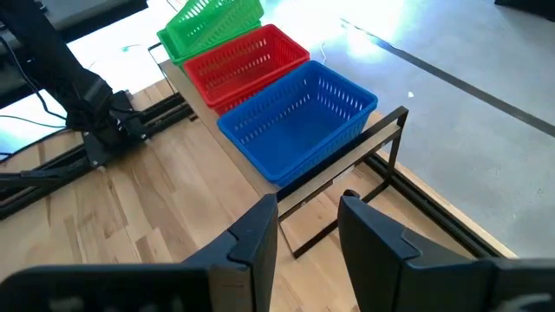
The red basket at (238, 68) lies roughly 44 centimeters from the fingertips.
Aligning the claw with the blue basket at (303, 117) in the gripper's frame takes 2 centimeters to the right and 3 centimeters down.
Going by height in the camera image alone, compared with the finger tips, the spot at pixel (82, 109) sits higher.
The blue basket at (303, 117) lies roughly 30 centimeters from the fingertips.
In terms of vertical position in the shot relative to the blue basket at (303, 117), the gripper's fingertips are further down.
